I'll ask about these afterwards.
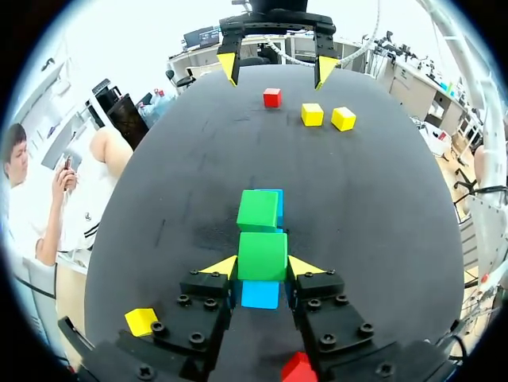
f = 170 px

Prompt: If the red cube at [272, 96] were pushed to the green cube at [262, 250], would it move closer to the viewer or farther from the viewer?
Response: closer

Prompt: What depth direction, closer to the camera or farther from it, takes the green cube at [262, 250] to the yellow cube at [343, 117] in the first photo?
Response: farther

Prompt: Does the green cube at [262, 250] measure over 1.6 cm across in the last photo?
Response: yes

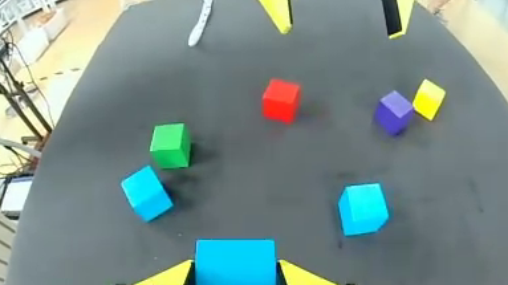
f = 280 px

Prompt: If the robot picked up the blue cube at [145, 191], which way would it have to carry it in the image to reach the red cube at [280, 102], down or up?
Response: up

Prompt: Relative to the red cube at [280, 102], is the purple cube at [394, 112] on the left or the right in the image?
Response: right

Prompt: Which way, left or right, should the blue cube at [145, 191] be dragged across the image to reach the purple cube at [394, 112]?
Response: right

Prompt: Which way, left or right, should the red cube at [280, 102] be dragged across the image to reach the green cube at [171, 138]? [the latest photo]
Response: left

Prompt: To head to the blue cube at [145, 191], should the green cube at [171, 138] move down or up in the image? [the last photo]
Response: down

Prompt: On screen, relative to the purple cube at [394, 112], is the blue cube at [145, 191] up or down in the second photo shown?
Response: down

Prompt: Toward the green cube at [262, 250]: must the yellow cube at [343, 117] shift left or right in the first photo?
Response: left

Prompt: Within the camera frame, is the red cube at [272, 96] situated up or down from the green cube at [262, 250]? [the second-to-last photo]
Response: up

